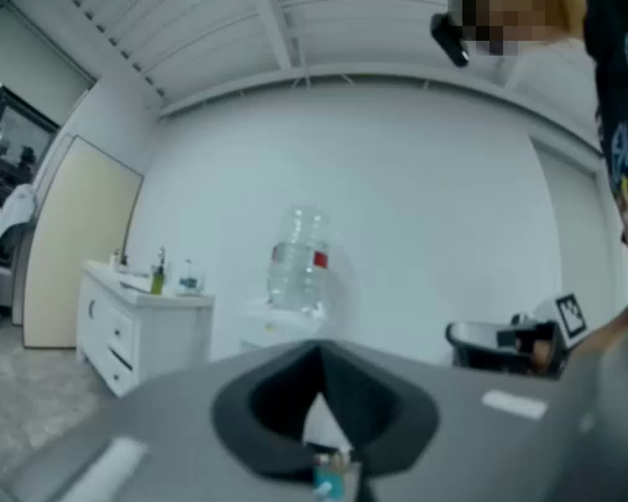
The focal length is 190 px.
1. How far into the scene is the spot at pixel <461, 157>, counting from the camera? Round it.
approx. 103 centimeters
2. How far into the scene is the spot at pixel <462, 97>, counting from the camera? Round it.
approx. 114 centimeters
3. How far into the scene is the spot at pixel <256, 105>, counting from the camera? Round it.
approx. 148 centimeters
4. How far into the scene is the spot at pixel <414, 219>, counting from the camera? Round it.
approx. 99 centimeters
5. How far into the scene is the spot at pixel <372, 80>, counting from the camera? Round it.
approx. 134 centimeters
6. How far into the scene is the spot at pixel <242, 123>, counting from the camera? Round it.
approx. 143 centimeters
